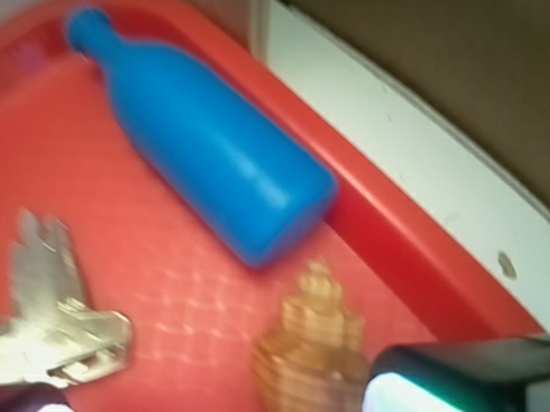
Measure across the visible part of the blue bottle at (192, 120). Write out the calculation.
True size ≈ 3.4 cm
Endpoints: (151, 163), (228, 85)
Size in pixels = sqrt((228 - 151)^2 + (163 - 85)^2) = 110 px
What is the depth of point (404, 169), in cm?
12.7
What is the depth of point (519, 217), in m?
0.120
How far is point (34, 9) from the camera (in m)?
0.138
